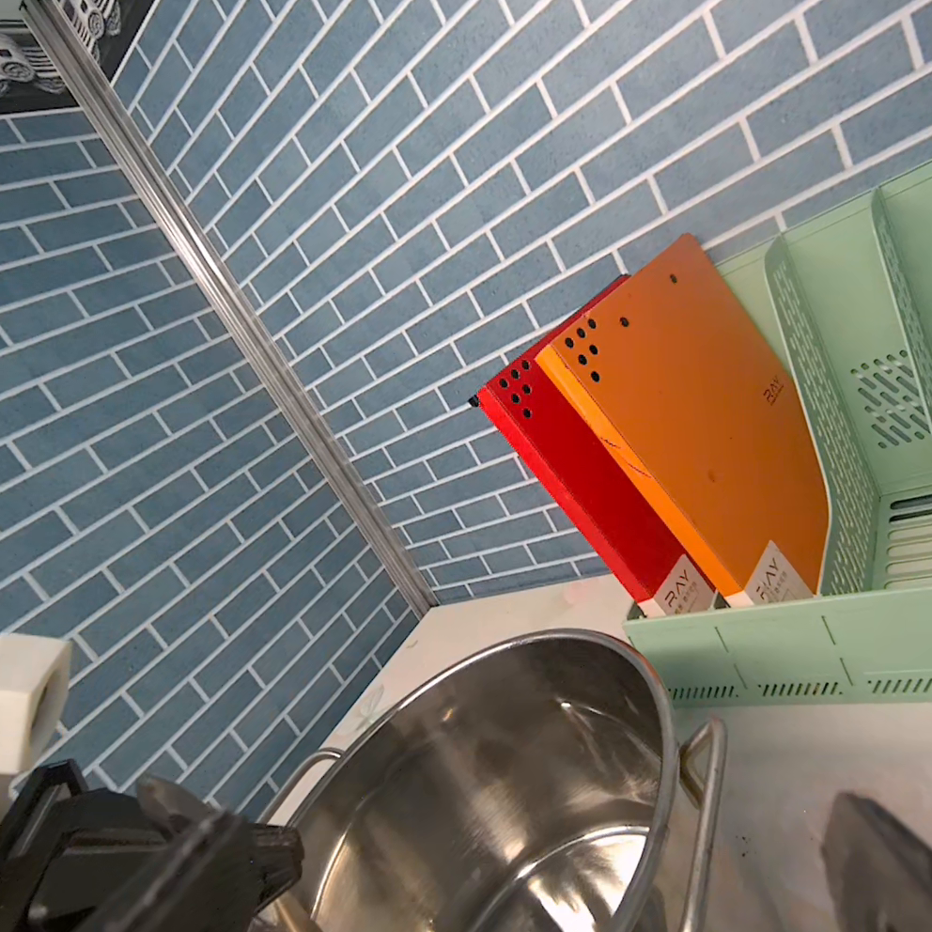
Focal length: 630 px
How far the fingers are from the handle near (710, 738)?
Around 207 mm to the handle near (710, 738).
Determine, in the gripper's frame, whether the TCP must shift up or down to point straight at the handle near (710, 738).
Go down.
